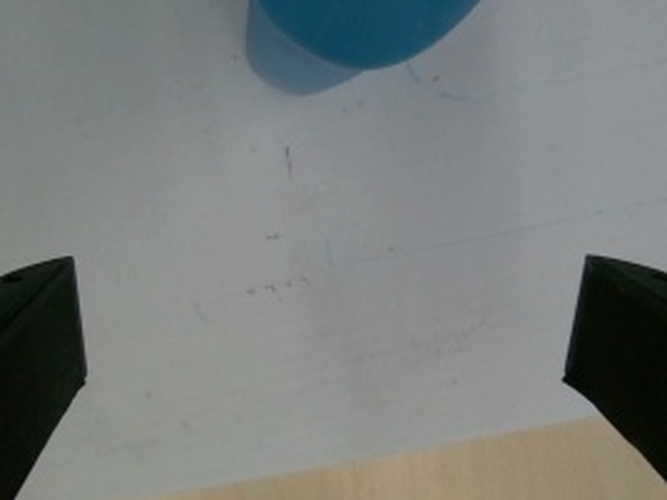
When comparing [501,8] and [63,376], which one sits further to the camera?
[501,8]

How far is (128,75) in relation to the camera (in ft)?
0.82

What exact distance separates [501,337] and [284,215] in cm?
14.1

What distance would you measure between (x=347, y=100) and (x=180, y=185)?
0.09m

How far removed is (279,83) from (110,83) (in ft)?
0.27

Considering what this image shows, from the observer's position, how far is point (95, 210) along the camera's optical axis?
0.26 meters

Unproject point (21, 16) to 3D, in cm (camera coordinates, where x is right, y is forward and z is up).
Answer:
(-14.4, 23.4, 10.8)

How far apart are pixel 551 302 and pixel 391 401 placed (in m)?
0.10

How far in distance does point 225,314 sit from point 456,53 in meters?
0.18

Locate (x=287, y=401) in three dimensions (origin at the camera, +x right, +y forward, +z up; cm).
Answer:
(-2.7, 30.6, -8.6)

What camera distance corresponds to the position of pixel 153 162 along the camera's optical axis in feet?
0.86

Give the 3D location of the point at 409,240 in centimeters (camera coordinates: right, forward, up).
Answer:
(3.9, 29.2, 0.5)

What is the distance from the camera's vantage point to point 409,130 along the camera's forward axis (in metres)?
0.28

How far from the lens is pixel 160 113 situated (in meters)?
0.26

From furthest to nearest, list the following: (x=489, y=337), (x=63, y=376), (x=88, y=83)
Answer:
(x=489, y=337), (x=88, y=83), (x=63, y=376)

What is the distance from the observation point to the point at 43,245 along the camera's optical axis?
0.863 feet

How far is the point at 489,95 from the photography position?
0.28 meters

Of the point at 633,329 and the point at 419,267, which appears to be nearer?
the point at 633,329

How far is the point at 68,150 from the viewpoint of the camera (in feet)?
0.83

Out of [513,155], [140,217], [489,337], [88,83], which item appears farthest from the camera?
[489,337]

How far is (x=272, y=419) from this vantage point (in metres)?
0.31

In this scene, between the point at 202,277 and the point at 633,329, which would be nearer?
the point at 633,329

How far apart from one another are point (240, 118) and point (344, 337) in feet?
0.43
